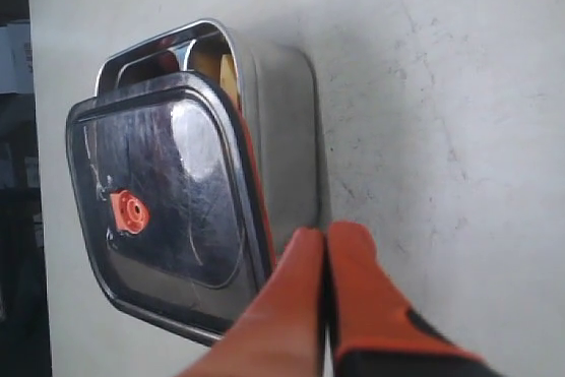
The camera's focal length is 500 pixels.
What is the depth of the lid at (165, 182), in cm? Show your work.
Physical size ≈ 14.1 cm
Endpoints: (144, 82), (199, 341)
Size in pixels = √((199 - 144)² + (341 - 82)²) = 265 px
Distance = focal length × physical size / size in pixels = 500 × 14.1 / 265 = 26.6 cm
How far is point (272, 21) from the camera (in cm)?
33.4
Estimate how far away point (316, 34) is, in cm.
30.1
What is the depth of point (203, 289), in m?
0.257
